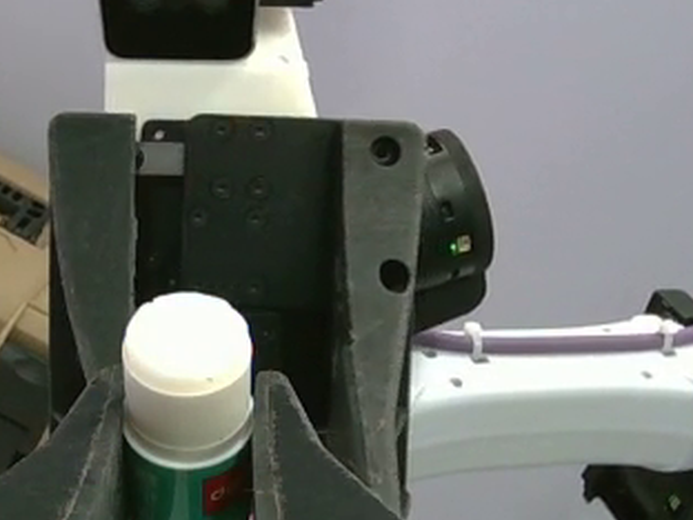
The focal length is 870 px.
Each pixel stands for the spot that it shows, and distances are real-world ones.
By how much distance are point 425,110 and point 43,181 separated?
0.329 metres

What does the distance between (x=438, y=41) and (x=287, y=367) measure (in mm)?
546

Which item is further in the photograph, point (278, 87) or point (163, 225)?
point (278, 87)

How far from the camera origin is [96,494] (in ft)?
0.297

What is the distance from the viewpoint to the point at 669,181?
0.764m

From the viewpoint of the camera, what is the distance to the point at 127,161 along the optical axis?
0.686 feet

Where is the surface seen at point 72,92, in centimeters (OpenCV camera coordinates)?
(-24.3, -14.9, 75.3)

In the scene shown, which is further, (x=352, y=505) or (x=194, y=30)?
(x=194, y=30)

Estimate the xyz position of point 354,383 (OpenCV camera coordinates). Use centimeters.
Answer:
(0.1, 2.6, 18.8)

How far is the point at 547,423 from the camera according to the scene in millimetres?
394

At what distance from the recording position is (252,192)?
0.745 feet

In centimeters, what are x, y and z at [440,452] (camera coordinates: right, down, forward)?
(4.0, 8.3, 38.0)

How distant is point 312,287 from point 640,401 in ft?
0.751

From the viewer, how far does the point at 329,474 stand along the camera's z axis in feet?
0.317

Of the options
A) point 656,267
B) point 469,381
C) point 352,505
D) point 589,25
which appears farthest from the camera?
point 656,267

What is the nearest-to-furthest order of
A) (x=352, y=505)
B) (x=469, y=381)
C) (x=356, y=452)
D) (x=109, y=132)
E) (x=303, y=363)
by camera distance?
(x=352, y=505)
(x=356, y=452)
(x=109, y=132)
(x=303, y=363)
(x=469, y=381)

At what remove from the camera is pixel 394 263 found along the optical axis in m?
0.213

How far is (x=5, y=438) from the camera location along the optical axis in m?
0.549

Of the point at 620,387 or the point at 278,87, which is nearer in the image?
the point at 278,87

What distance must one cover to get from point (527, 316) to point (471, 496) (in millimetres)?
206

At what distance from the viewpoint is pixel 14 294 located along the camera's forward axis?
56.3cm

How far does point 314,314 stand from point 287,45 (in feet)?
0.252

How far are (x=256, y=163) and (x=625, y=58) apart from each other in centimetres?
57.5
